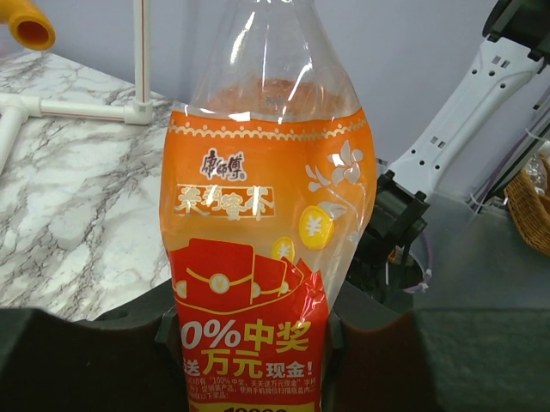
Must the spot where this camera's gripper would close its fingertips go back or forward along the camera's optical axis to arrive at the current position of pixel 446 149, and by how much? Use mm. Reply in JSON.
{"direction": "forward", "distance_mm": 249}

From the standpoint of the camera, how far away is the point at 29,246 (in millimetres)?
400

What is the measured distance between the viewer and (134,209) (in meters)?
0.486

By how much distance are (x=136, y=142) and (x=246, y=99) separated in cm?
57.5

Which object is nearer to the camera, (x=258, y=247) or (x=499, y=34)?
(x=258, y=247)

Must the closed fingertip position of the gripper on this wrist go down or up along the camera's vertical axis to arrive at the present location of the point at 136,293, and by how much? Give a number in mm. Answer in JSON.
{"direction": "down", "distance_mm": 79}

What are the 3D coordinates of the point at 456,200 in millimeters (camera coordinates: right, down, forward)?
(393, -21, 736)

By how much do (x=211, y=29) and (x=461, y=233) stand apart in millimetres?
637

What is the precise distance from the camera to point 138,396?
2.44 inches

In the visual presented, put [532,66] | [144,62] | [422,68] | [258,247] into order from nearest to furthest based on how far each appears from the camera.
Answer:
[258,247], [532,66], [144,62], [422,68]

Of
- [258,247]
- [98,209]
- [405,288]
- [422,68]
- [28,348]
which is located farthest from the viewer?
[422,68]

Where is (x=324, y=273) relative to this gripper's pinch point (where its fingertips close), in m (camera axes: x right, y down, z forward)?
(0.017, -0.004, -0.072)

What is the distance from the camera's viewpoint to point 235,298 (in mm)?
74

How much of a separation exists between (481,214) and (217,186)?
79.3 centimetres

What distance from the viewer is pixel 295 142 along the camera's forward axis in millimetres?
79

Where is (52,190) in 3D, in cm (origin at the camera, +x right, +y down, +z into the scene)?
(-31.6, -2.7, 46.9)

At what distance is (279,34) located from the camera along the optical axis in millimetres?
88

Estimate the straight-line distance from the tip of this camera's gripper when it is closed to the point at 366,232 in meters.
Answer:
0.358

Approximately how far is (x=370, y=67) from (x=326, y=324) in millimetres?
658

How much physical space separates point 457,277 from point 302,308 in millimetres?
576

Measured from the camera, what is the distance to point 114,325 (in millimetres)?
64

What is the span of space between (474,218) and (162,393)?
771mm

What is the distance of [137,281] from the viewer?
40.6 cm

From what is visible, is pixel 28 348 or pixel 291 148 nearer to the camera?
pixel 28 348

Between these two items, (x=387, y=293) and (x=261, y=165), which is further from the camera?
(x=387, y=293)

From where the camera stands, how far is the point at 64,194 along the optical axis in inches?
18.46

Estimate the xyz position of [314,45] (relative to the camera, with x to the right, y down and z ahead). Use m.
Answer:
(0.010, -0.045, 0.092)
